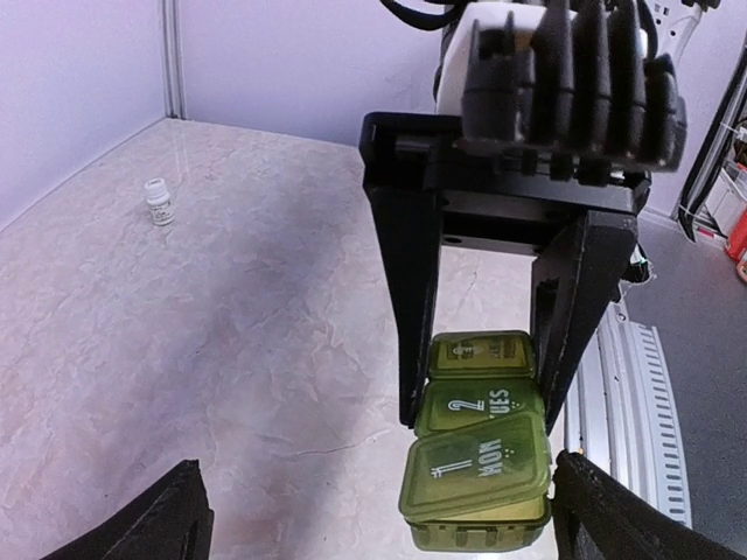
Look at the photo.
### Suppose a detector swapped the horizontal pixel positions of the small white bottle at (159, 201) and the slotted metal rail at (636, 384), with x growing rightward. Would the x-value it gives the slotted metal rail at (636, 384) be too small or too large?
Too small

### Suppose the small white bottle at (159, 201) and the slotted metal rail at (636, 384) swapped positions. From the camera's view, which side of the small white bottle at (159, 201) would the slotted metal rail at (636, 384) sit on, left or right?
Left

### If the photo is rotated 90 degrees clockwise, which ends up farther left: the small white bottle at (159, 201) or the slotted metal rail at (636, 384)?
The slotted metal rail

